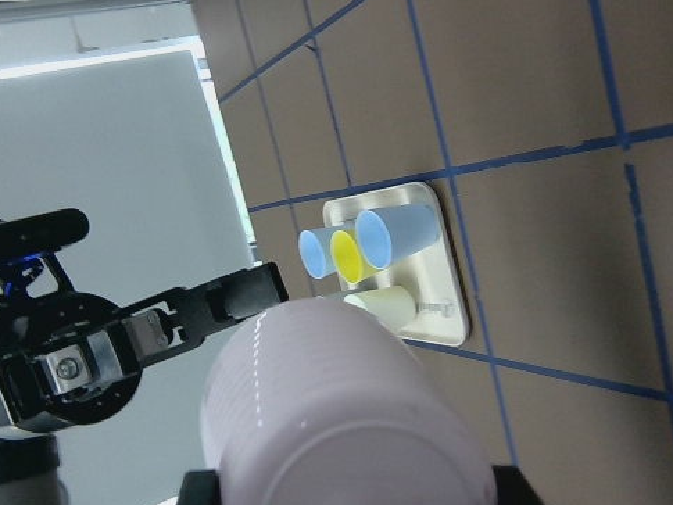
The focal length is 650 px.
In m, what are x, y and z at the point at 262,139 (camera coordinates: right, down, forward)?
(-0.141, -0.216, 1.234)

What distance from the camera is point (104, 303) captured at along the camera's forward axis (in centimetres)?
36.5

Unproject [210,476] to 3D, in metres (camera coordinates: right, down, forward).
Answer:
(-0.029, 0.051, 0.146)

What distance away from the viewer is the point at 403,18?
30.72 inches

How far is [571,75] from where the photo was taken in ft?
1.964

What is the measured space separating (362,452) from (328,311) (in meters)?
0.060

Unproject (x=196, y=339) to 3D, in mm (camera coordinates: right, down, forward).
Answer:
(-76, 47, 344)

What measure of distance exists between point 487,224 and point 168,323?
499 mm

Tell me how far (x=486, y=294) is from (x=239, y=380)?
65.9 centimetres

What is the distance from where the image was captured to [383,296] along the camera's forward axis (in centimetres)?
91.0

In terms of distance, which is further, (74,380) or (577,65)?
(577,65)

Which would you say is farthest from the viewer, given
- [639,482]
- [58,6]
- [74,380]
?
[58,6]

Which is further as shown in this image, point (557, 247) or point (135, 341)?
point (557, 247)

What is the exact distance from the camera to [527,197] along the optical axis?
2.250 feet

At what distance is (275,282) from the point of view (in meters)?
0.361

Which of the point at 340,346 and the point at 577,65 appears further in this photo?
the point at 577,65

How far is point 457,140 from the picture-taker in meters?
0.756

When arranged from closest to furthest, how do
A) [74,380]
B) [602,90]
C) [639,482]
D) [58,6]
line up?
[74,380] < [602,90] < [639,482] < [58,6]

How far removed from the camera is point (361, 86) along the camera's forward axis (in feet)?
2.939

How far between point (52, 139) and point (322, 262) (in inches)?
69.09

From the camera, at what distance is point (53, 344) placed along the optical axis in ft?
1.103

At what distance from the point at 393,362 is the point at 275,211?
1142 millimetres

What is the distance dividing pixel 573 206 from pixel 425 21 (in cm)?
27.6
